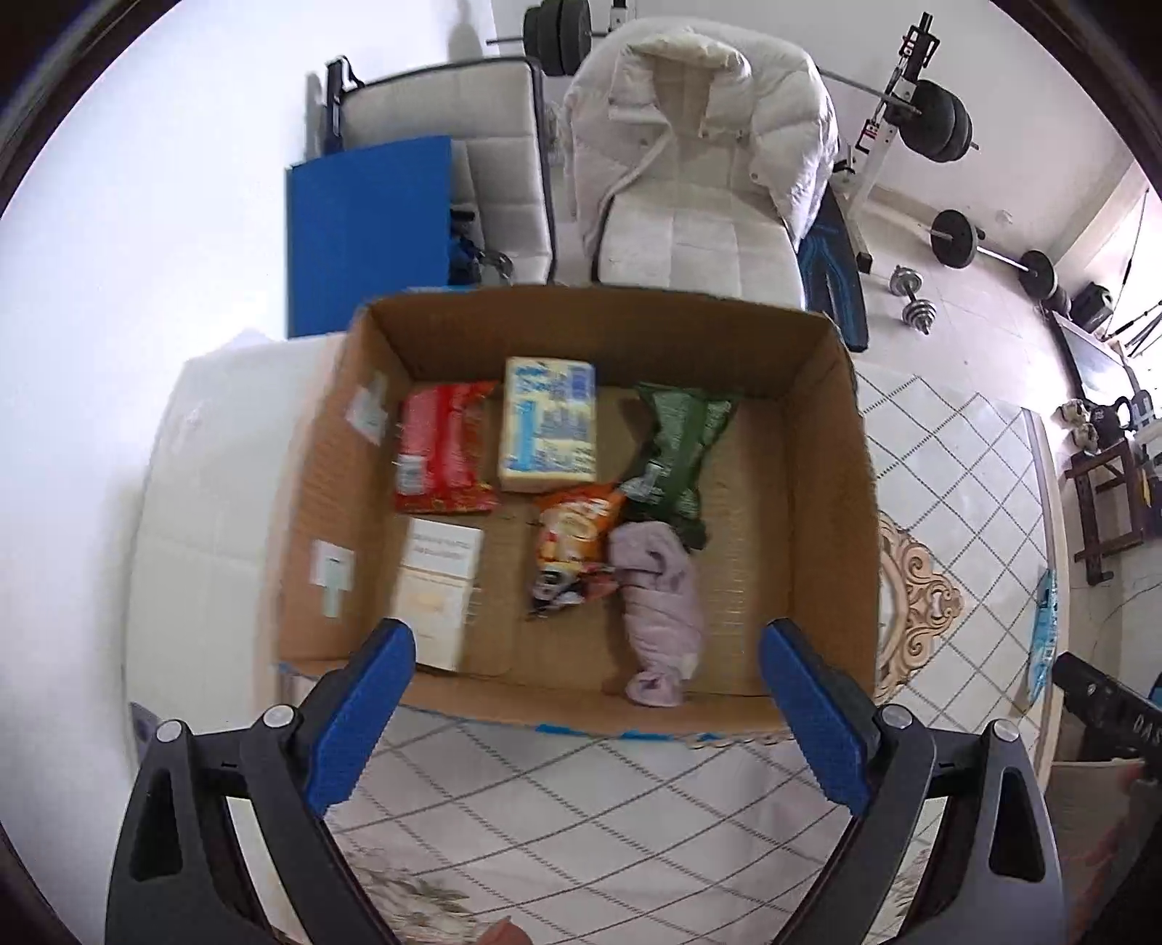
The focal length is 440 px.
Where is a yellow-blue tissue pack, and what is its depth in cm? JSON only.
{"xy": [549, 426], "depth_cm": 29.7}
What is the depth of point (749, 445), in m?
0.34
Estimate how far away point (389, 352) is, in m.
0.31
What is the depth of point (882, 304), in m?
1.24
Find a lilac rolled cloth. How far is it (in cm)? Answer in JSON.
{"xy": [665, 618], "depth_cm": 26.0}
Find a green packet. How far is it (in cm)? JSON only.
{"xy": [680, 448], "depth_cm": 28.1}
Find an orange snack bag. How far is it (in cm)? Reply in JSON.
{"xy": [574, 539], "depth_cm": 27.8}
